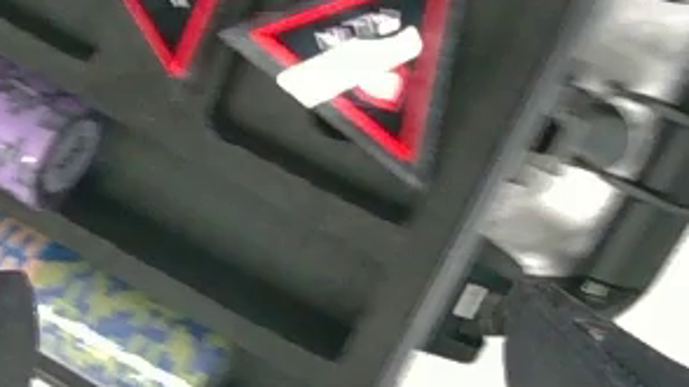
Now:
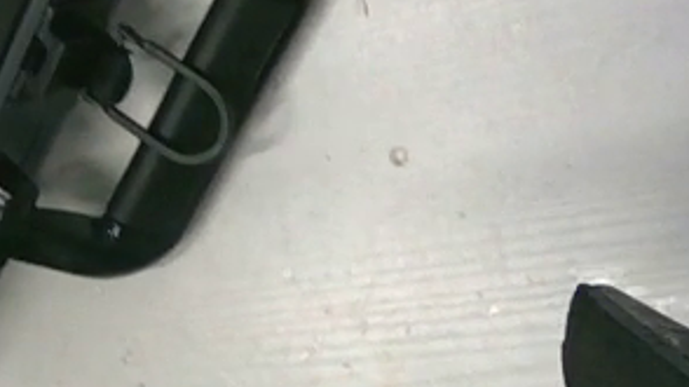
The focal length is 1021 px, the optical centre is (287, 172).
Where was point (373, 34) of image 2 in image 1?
out of view
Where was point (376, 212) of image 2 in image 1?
out of view
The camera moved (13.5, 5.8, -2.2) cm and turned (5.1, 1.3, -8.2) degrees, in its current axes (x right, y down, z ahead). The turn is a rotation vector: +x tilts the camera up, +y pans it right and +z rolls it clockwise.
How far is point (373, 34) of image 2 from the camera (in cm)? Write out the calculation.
In image 1: out of view, so can't triangulate
Estimated depth ≈ 31.1 cm
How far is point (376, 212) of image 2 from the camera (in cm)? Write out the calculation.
In image 1: out of view, so can't triangulate
Estimated depth ≈ 32.2 cm
